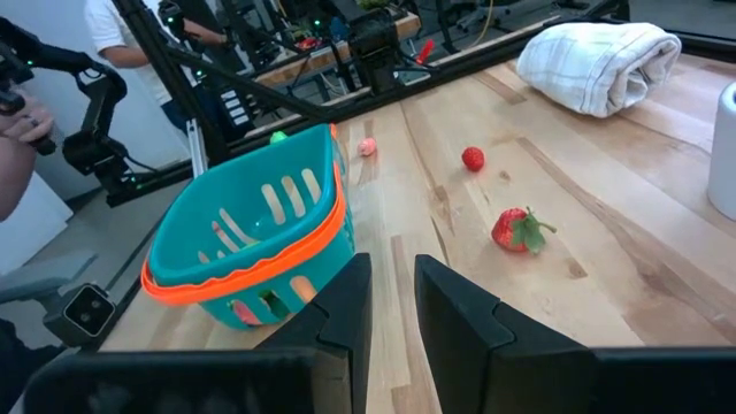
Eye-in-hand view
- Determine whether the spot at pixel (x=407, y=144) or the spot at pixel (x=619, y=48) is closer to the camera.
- the spot at pixel (x=619, y=48)
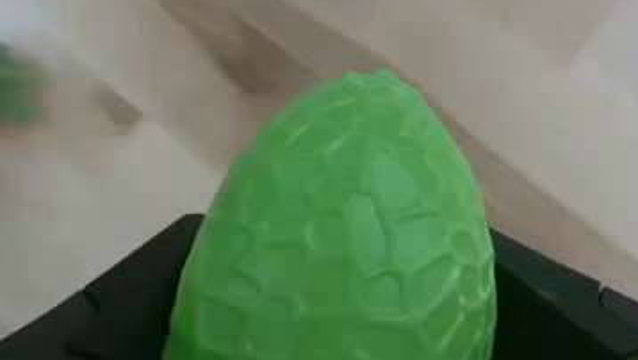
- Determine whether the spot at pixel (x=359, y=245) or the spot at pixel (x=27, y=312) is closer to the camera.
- the spot at pixel (x=359, y=245)
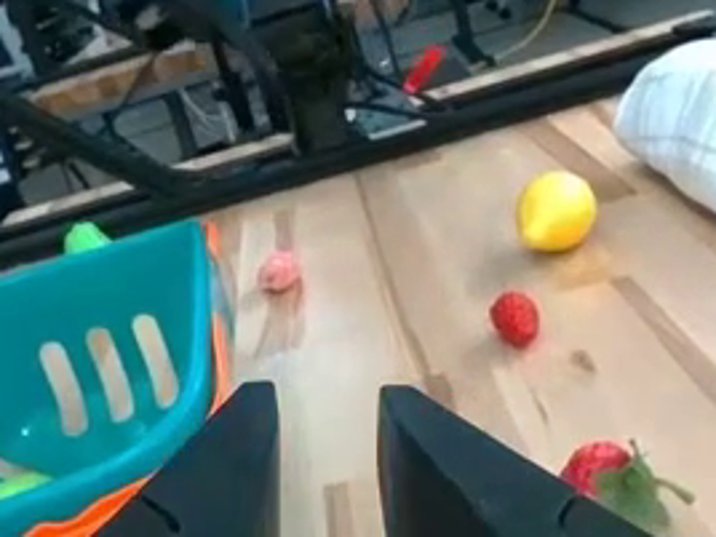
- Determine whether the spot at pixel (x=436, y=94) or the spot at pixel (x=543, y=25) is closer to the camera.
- the spot at pixel (x=436, y=94)
